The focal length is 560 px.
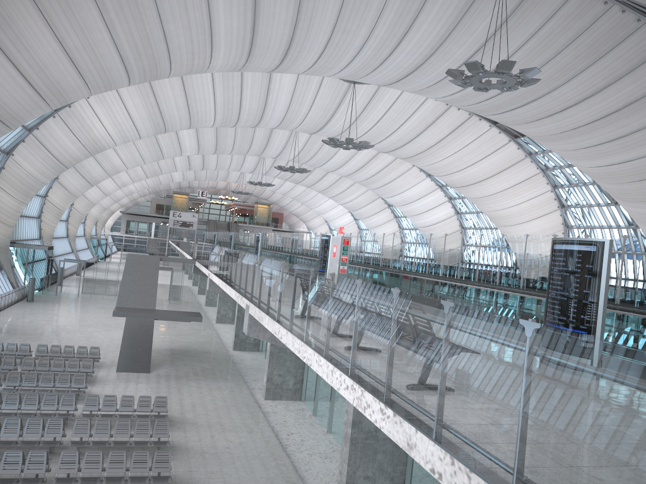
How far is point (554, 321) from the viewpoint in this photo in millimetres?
8044

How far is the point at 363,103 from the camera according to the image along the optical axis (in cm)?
4527

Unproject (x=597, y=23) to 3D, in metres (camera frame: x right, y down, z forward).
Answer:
(13.43, -10.71, 27.41)

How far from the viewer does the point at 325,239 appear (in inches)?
768

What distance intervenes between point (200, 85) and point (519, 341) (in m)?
41.2

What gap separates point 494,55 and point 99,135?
29.3 meters

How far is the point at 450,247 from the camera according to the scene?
1670cm

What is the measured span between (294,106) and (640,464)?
4479 centimetres

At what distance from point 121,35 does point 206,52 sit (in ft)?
15.0

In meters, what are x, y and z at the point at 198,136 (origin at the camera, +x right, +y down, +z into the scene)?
(-13.55, -11.49, 60.83)

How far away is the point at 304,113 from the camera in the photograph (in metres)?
46.6

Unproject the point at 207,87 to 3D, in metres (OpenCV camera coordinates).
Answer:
(-8.64, -11.52, 41.78)

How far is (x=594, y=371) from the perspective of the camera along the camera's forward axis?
9.12 feet

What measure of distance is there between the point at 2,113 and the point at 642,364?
28.9 meters

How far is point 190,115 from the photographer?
44.6m

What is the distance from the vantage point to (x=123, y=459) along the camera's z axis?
44.8 ft

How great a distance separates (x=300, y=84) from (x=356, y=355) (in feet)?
129

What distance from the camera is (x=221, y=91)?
42.5m

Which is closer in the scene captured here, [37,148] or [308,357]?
[308,357]

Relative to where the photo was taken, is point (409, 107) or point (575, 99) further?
point (409, 107)

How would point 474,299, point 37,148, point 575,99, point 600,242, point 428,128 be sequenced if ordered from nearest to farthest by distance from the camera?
point 600,242, point 474,299, point 575,99, point 37,148, point 428,128

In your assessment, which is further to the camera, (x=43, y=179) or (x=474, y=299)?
(x=43, y=179)

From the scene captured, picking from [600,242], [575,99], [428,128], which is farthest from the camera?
[428,128]
